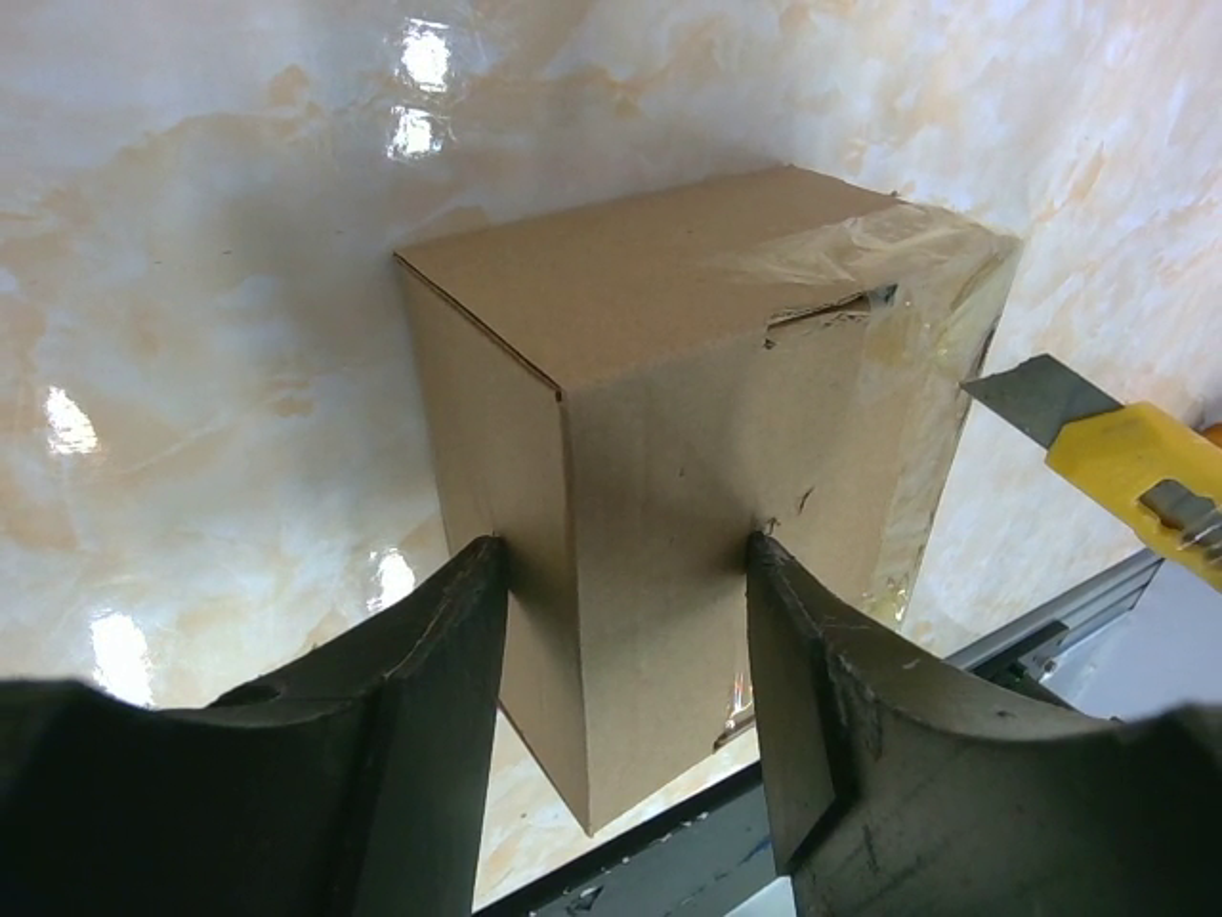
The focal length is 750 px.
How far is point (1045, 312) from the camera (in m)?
0.302
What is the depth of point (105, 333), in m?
0.115
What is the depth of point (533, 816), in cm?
26.6
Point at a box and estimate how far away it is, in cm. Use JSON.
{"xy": [663, 373], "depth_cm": 10.4}
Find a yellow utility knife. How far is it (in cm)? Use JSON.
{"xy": [1131, 457], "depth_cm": 13.9}
